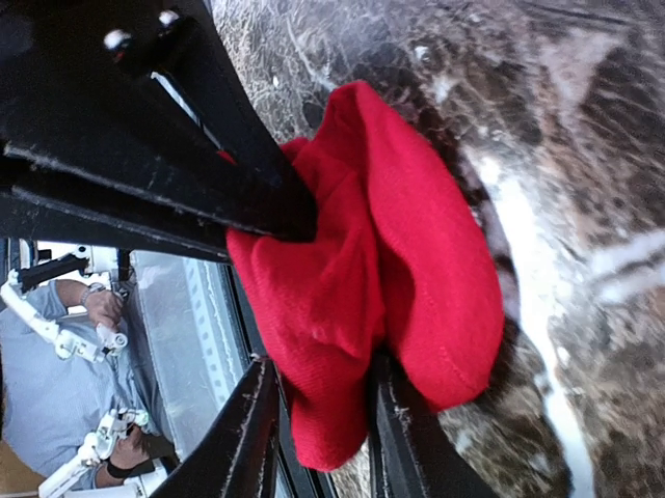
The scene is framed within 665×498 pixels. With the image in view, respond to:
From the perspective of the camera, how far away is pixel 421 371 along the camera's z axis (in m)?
0.066

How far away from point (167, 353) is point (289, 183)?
37.5cm

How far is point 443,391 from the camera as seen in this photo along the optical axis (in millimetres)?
63

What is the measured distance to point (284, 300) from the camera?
0.225ft

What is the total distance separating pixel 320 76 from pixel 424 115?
1.77 inches

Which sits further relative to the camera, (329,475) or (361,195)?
(329,475)

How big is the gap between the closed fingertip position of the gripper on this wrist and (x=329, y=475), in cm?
7.3

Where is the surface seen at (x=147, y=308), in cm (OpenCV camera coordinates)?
(-27.3, 9.2, 50.5)

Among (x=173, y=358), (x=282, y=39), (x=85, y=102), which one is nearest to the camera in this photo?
(x=85, y=102)

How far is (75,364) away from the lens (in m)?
0.753

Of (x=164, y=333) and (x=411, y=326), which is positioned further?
(x=164, y=333)

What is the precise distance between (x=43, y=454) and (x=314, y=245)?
44.01 inches

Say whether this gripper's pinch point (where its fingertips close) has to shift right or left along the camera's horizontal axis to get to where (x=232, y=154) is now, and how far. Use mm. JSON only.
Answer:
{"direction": "left", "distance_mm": 23}

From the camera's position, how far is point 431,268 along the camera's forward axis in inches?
2.58

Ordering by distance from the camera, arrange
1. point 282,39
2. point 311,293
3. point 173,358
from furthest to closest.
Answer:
point 173,358
point 282,39
point 311,293

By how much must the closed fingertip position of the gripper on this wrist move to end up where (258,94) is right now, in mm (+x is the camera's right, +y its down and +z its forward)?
(-28, -95, 58)

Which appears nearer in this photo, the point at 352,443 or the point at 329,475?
the point at 352,443

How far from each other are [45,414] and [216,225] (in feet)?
3.450

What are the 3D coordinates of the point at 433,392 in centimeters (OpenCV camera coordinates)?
(2.2, 2.8, 6.4)

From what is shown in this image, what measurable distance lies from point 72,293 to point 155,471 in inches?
20.04

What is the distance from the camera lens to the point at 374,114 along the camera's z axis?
0.075 metres

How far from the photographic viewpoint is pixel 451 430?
0.075 meters

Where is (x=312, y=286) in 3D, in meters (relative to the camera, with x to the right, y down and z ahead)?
(-0.002, 0.007, 0.071)

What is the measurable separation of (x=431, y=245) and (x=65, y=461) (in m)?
1.127

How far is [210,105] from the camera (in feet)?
0.265

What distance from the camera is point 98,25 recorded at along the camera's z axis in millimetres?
49

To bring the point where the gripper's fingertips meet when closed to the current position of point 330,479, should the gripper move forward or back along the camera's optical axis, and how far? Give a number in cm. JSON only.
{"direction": "forward", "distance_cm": 4.1}
